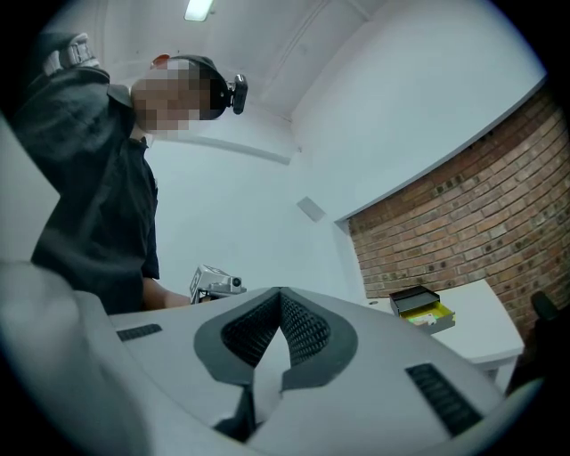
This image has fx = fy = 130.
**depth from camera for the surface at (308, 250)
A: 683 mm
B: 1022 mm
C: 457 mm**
B

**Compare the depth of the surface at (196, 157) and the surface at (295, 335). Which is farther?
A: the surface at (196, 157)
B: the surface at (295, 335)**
A

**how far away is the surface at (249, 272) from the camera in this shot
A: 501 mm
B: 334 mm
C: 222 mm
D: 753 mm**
D

